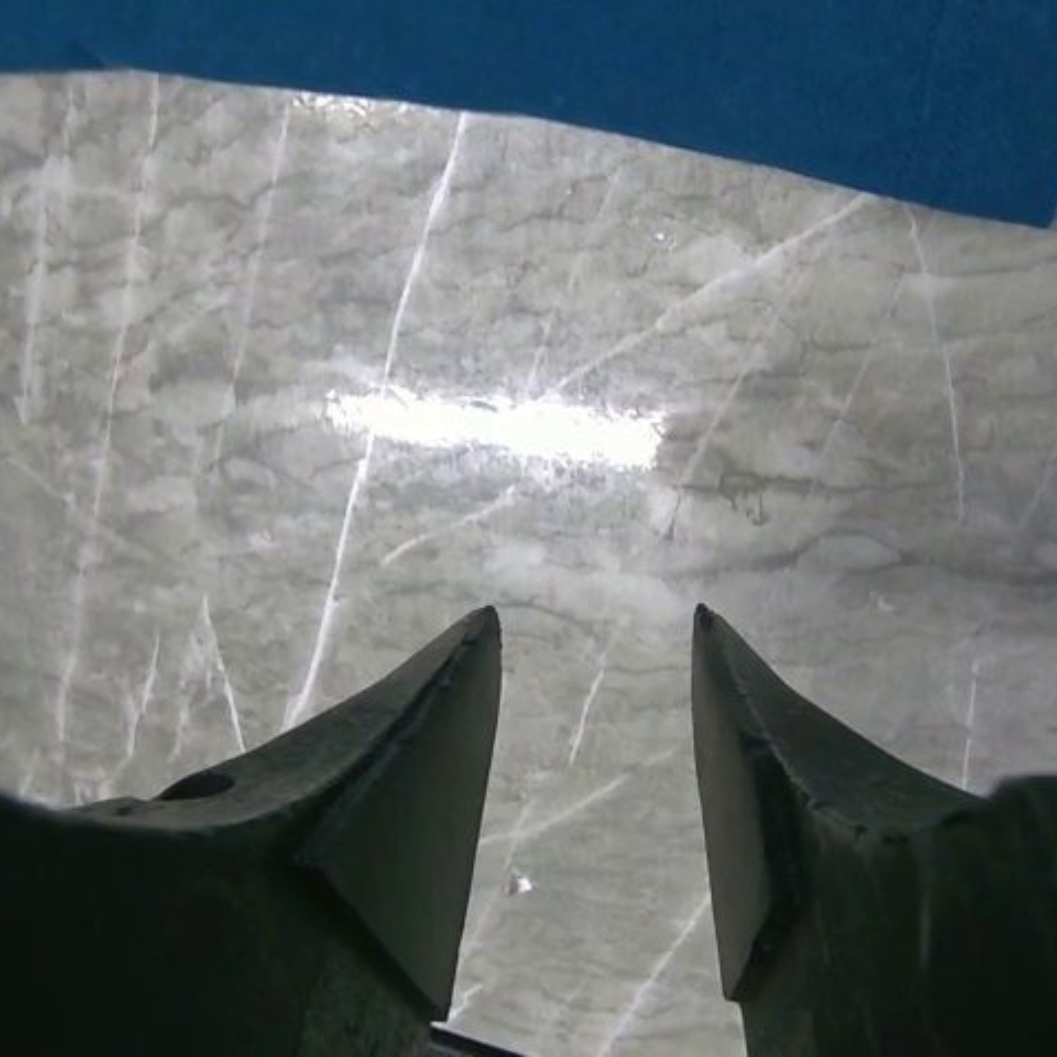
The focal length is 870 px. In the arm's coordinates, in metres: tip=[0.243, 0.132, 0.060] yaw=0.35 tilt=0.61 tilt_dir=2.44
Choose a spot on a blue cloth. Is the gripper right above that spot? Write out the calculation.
Blue cloth: at (945, 104)
Going straight down, the gripper lands at: (676, 531)
Gap right in the picture ~ 0.047 m
Gap up in the picture ~ 0.085 m
Picture right, in the arm's axes = (cos(yaw), sin(yaw)) = (cos(0.35), sin(0.35)) = (0.939, 0.343)
Picture up, in the arm's axes = (-sin(yaw), cos(yaw)) = (-0.343, 0.939)
Move = gap right * picture right + gap up * picture up = 0.047 * (0.939, 0.343) + 0.085 * (-0.343, 0.939) = (0.015, 0.096) m
Goal = tip + move = (0.243, 0.132) + (0.015, 0.096) = (0.258, 0.228) m
Distance to move = sqrt(0.015**2 + 0.096**2) = 0.097 m
Lined up (within 0.02 m)? 0.097 >= 0.02, so no
